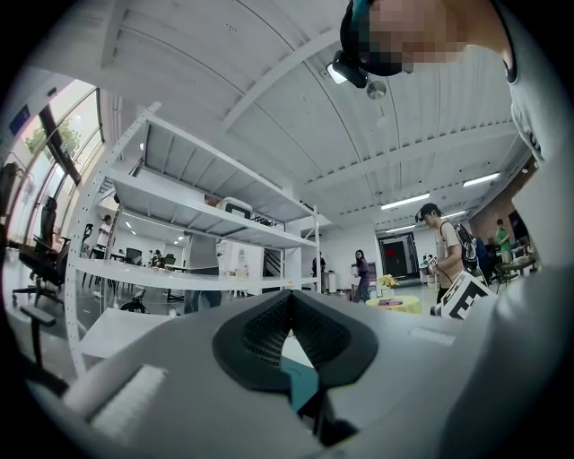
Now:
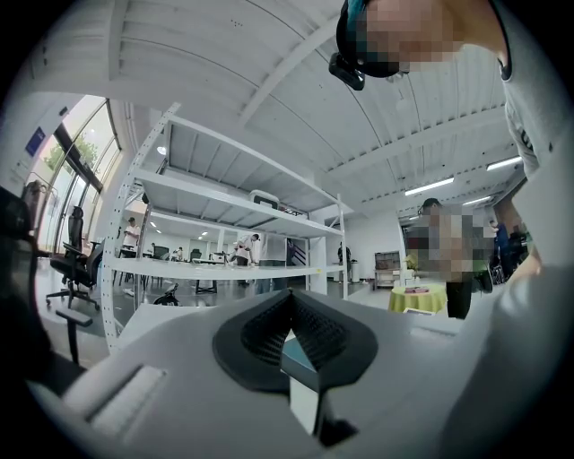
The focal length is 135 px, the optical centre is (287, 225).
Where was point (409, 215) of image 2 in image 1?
[385, 228]
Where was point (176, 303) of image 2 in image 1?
[143, 310]
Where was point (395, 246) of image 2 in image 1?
[371, 258]
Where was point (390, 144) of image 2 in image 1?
[369, 160]
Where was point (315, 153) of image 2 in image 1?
[295, 165]
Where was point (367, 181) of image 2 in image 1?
[345, 194]
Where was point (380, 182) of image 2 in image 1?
[358, 196]
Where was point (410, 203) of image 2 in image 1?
[386, 217]
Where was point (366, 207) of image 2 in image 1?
[343, 219]
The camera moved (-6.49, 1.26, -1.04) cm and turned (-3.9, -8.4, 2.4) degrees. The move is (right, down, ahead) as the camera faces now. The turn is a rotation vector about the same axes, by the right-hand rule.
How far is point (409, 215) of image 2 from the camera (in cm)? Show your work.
In image 1: (385, 228)
Lens distortion: too large to triangulate
Depth by eye ≈ 403.1 cm
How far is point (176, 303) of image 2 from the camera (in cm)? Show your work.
In image 1: (143, 310)
Lens distortion: too large to triangulate
Depth by eye ≈ 87.9 cm
